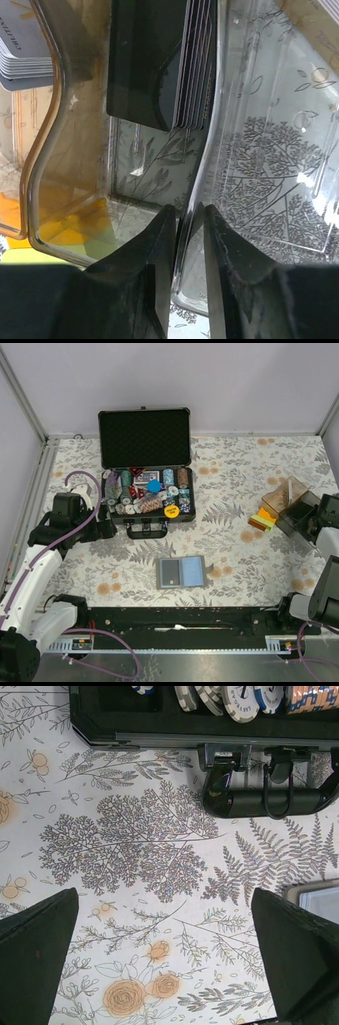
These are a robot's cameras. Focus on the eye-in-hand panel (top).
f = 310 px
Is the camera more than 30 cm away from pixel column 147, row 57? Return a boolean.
False
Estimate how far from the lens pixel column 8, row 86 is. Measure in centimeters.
It's 14.9 cm away.
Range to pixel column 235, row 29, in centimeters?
Around 15.4 cm.
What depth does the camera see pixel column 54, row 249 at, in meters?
Roughly 0.146 m.
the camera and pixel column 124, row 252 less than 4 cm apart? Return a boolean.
False
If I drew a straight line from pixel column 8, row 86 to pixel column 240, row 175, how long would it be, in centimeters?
It's about 12.7 cm.
